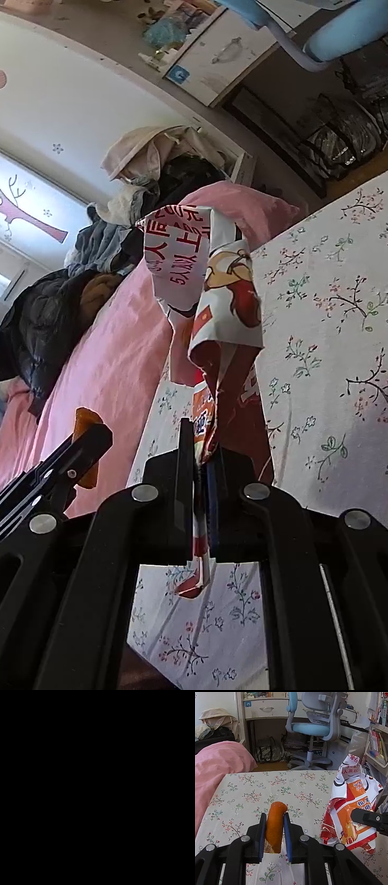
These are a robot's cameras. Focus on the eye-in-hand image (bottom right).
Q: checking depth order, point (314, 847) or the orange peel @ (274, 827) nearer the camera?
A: point (314, 847)
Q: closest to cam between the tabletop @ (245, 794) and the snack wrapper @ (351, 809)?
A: the snack wrapper
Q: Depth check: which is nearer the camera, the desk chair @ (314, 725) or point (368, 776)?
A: point (368, 776)
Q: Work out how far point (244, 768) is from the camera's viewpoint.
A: 55.4 centimetres
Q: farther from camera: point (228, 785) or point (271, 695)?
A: point (271, 695)
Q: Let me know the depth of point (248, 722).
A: 100.0 centimetres
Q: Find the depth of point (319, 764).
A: 119.9 centimetres
